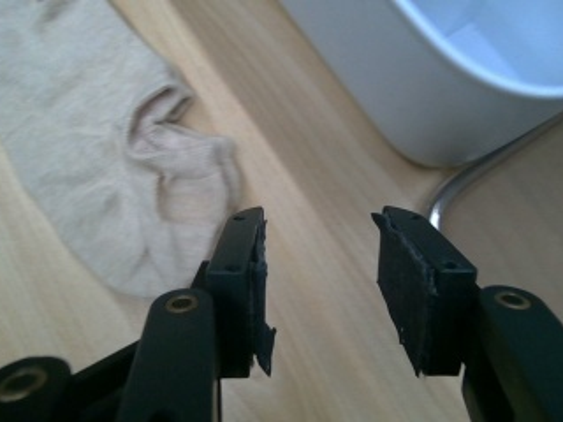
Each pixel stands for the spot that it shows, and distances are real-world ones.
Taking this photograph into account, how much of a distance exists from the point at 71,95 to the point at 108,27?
0.132 feet

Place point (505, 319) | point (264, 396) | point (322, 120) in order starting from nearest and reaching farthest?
point (505, 319), point (264, 396), point (322, 120)

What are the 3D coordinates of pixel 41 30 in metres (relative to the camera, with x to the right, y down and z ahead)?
(-0.121, -0.091, 0.195)

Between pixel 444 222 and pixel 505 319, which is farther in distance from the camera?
pixel 444 222

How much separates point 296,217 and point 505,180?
96mm

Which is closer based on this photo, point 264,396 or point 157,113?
point 264,396

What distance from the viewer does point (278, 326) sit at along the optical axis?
0.16m

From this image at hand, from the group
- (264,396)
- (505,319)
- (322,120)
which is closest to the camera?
(505,319)

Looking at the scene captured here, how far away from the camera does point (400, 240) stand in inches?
3.40

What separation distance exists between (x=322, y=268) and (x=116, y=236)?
0.305ft

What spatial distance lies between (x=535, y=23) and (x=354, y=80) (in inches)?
3.20

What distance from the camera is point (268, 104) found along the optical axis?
0.597ft

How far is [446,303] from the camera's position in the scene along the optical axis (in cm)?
7.1

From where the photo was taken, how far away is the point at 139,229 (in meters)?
0.17

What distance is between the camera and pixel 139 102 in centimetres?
18.5

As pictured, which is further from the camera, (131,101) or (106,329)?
(131,101)

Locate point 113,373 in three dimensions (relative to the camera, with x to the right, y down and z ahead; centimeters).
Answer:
(-2.8, 2.7, 6.5)

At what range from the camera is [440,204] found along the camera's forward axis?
169mm

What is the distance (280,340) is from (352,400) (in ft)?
0.12

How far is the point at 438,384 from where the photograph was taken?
0.510 feet

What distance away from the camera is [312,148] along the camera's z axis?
0.18 meters

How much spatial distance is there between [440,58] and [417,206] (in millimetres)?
83

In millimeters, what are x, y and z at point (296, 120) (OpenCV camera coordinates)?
(7, -43, 180)
